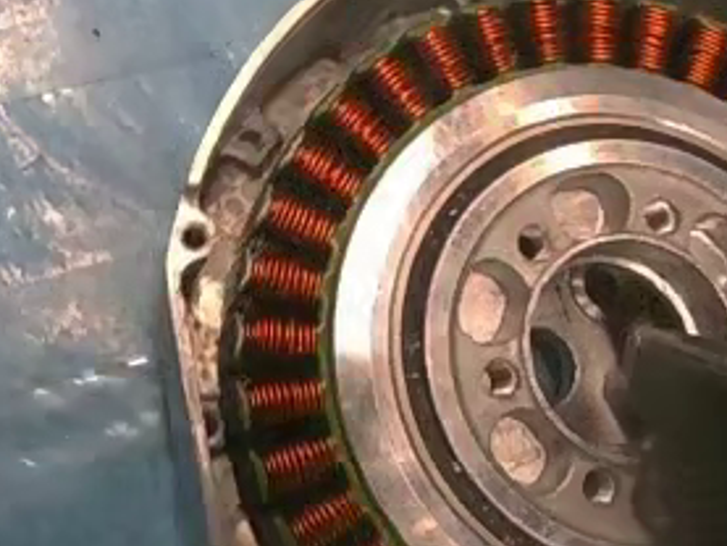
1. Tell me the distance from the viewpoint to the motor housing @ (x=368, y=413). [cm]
11.4 cm.
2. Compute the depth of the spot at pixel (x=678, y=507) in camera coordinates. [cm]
9.9 cm.
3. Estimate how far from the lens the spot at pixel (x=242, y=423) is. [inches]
4.4 in.
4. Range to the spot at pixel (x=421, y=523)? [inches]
4.5 in.
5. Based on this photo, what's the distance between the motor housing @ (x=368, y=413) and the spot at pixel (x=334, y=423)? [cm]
0.4 cm.
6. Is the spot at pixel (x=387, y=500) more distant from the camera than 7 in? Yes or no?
No.
